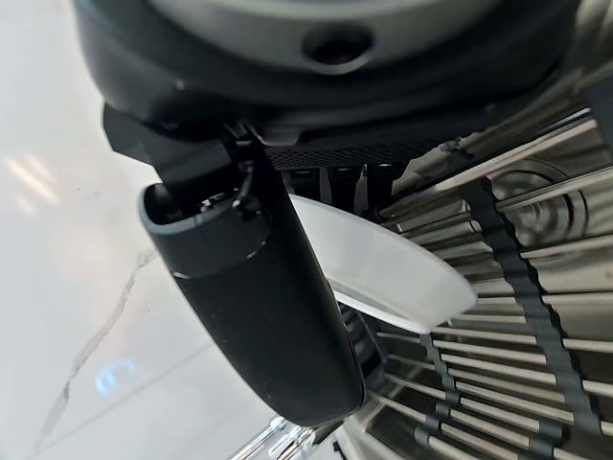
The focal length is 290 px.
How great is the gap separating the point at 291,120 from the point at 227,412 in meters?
0.47

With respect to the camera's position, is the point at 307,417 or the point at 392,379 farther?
the point at 392,379

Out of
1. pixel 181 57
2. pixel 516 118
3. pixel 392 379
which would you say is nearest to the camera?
pixel 181 57

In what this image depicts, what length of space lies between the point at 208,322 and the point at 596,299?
0.650ft

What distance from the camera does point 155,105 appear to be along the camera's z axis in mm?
46

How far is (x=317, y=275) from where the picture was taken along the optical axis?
60 millimetres

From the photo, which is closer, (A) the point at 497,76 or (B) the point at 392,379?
(A) the point at 497,76

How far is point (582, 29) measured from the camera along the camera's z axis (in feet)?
0.28

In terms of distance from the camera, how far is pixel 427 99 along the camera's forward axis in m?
0.05

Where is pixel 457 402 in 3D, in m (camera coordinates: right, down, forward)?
(0.137, 0.146, 0.263)

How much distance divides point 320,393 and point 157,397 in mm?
412

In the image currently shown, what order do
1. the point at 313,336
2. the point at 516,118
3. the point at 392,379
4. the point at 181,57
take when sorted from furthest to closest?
1. the point at 392,379
2. the point at 516,118
3. the point at 313,336
4. the point at 181,57

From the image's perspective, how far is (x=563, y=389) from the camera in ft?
0.61

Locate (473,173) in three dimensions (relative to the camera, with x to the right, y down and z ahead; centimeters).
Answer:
(9.5, -3.8, 16.4)

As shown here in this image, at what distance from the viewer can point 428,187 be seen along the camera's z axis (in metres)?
0.19

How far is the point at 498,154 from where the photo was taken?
0.495 feet

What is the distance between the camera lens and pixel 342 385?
0.236 ft

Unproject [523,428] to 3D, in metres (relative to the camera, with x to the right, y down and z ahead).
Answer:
(0.157, 0.135, 0.207)

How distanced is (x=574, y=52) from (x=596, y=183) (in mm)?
70

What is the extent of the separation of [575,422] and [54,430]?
50.7 cm

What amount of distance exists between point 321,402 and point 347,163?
0.07m

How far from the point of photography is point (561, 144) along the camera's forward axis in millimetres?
135

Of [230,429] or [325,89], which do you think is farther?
[230,429]
